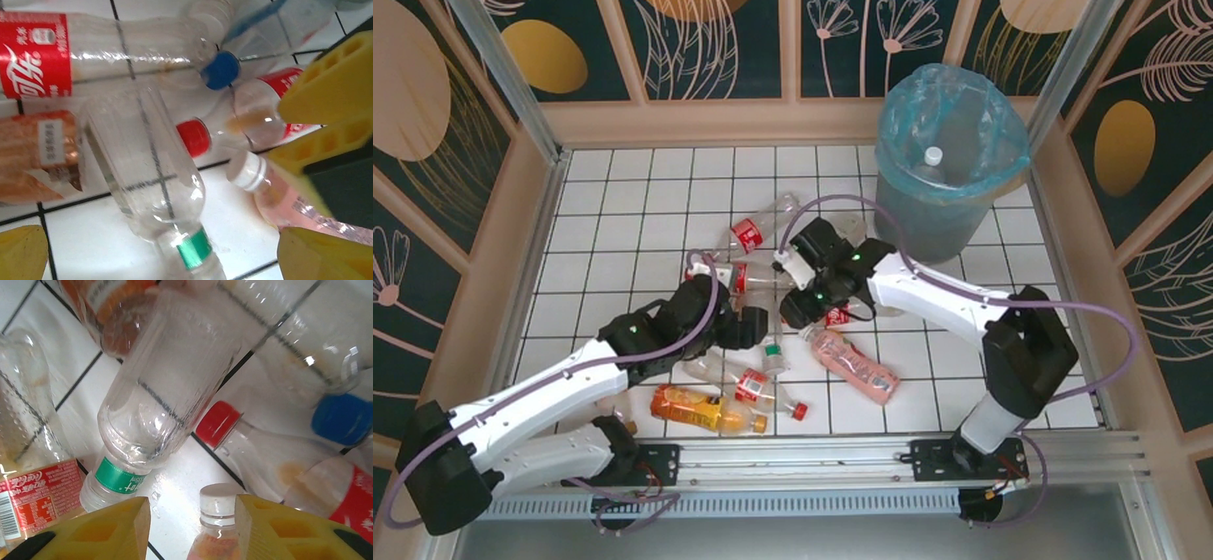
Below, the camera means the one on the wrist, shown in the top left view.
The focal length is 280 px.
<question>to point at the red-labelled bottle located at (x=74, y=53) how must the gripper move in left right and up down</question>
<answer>Left by 6.1 cm / up by 3.7 cm</answer>
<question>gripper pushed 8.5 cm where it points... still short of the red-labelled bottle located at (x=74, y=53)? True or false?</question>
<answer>True</answer>
